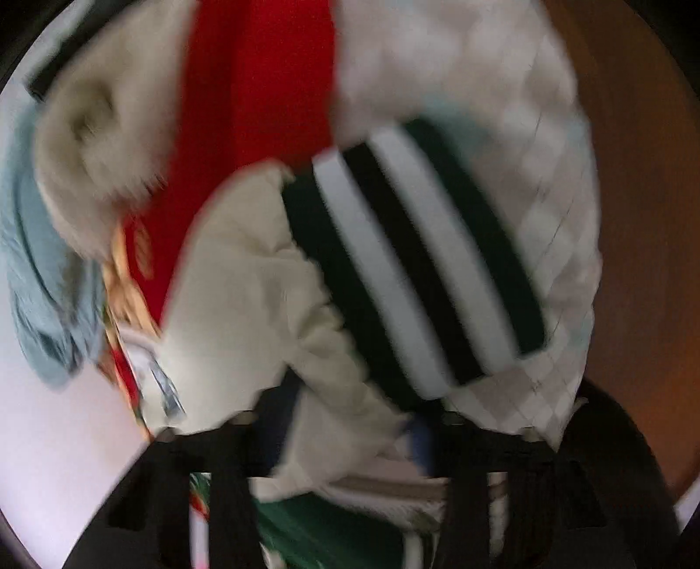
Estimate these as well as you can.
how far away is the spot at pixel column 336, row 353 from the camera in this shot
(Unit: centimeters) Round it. Roughly 10 centimeters
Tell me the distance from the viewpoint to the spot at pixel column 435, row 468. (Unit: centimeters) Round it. Roughly 7 centimeters
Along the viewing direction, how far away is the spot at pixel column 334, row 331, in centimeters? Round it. Roughly 10 centimeters
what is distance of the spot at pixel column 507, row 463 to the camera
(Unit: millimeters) Roughly 55 millimeters
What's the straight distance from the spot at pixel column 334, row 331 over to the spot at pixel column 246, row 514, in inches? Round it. Roughly 3 inches
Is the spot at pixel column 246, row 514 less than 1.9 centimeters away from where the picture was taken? No
